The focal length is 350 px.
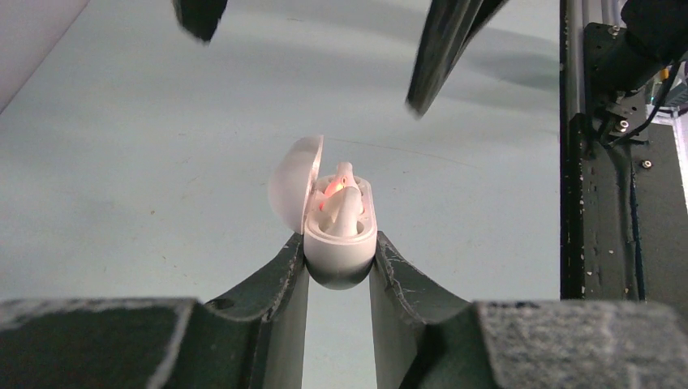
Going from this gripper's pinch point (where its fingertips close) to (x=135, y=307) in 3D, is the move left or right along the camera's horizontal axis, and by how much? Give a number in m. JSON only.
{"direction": "left", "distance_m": 0.019}

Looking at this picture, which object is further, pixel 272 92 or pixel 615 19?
pixel 615 19

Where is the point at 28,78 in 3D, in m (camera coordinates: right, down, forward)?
(-0.432, -0.159, 0.471)

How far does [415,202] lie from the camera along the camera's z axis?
1.325 ft

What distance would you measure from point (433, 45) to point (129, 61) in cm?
53.3

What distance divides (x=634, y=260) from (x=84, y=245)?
599mm

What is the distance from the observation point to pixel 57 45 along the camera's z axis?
0.49 m

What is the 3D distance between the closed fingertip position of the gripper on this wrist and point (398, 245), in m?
0.24

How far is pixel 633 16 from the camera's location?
0.40m

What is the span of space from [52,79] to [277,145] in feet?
1.08

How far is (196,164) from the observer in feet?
1.37

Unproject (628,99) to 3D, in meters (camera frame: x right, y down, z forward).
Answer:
(0.368, -0.125, 0.451)

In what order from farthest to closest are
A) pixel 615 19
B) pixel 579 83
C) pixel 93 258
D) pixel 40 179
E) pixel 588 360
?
1. pixel 615 19
2. pixel 579 83
3. pixel 40 179
4. pixel 93 258
5. pixel 588 360

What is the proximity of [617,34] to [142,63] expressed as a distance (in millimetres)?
669

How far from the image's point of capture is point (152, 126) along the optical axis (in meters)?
0.44

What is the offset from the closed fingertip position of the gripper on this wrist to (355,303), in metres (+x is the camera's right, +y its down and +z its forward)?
(0.011, 0.092, 0.208)

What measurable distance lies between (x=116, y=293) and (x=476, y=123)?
18.07 inches

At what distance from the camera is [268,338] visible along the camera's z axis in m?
0.06

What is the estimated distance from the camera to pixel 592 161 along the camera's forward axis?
0.42 metres

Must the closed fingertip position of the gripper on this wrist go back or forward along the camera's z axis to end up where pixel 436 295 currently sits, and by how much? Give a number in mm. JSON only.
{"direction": "back", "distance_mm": 67}

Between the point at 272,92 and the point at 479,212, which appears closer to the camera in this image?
the point at 479,212

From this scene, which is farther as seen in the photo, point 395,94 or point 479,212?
point 395,94

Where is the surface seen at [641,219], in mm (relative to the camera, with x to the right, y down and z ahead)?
(335, 28, 393)

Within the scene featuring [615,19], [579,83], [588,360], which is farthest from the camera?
[615,19]

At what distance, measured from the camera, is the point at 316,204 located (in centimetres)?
11.2

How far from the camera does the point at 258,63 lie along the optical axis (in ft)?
1.59

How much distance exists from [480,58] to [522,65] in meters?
0.06
